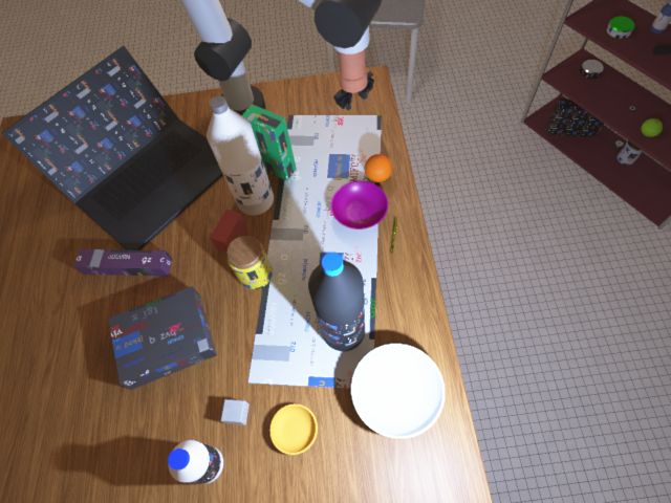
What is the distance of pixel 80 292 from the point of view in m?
1.03

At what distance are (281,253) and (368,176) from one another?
26.7cm

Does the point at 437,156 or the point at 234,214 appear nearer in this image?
the point at 234,214

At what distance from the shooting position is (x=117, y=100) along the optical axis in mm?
1137

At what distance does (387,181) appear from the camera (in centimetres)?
111.6

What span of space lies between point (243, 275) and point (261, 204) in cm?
20.3

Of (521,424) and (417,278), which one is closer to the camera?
(417,278)

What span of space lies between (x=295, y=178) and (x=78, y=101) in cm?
52.5

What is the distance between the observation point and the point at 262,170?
3.296 feet

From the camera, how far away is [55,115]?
41.90 inches

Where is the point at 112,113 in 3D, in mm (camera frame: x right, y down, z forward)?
(-536, -332, 1137)

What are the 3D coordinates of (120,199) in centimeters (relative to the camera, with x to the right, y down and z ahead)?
(-51.5, -12.4, 112.9)

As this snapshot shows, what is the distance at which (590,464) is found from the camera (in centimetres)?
158.8

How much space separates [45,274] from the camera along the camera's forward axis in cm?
106.2

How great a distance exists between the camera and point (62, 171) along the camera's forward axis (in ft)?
3.61

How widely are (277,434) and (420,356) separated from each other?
0.30 meters

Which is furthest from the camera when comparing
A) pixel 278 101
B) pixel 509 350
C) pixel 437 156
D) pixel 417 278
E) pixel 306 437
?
pixel 437 156
